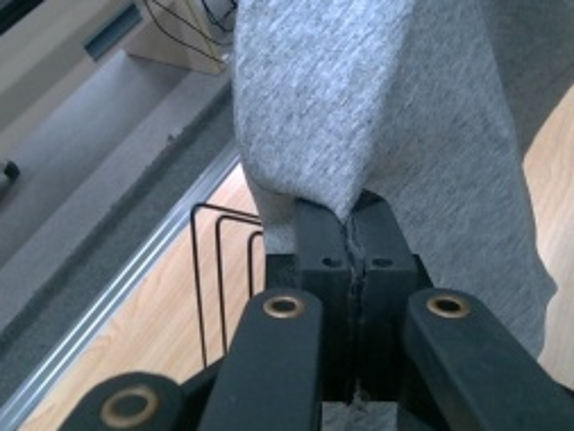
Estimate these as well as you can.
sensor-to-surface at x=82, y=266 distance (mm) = 1431
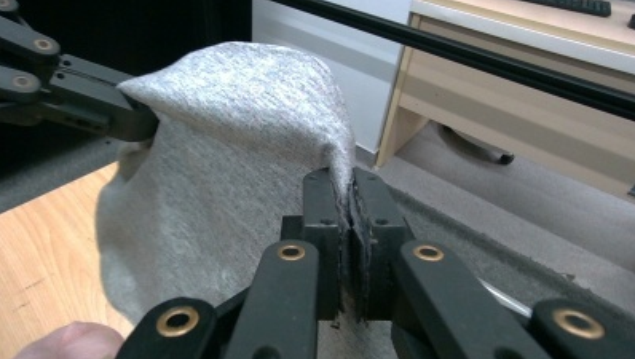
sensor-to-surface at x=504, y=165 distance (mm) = 1674
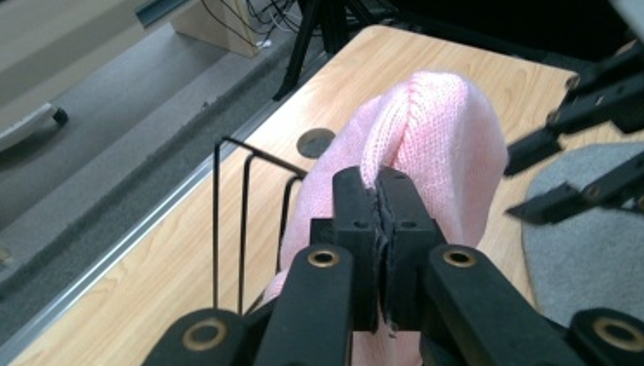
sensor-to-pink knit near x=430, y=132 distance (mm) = 99
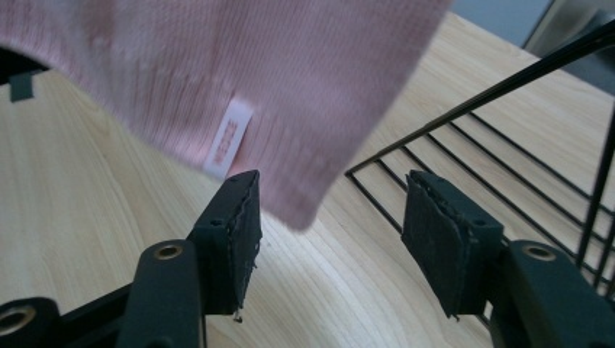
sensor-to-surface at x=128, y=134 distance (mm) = 308
